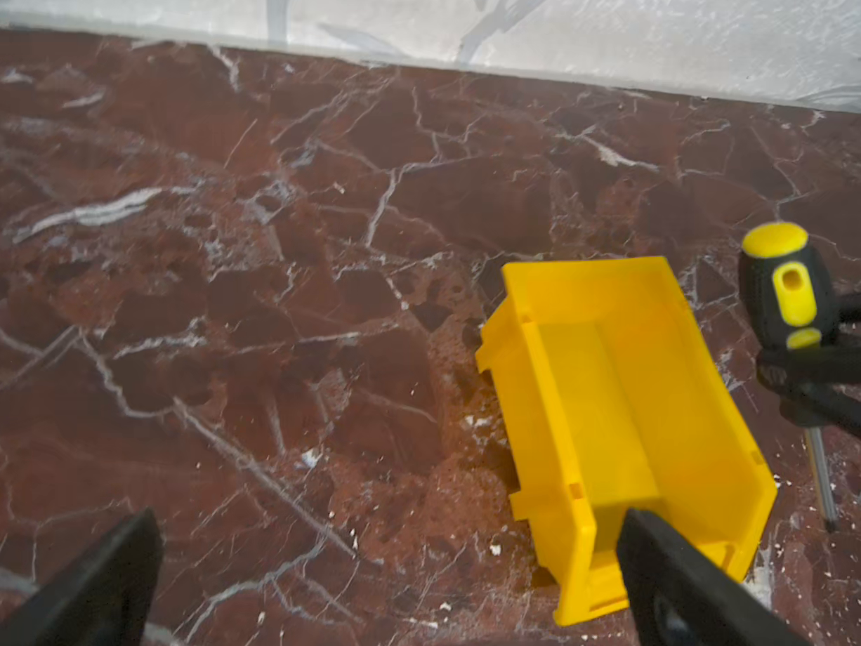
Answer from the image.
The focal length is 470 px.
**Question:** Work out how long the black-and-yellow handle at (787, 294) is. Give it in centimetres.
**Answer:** roughly 4.4cm

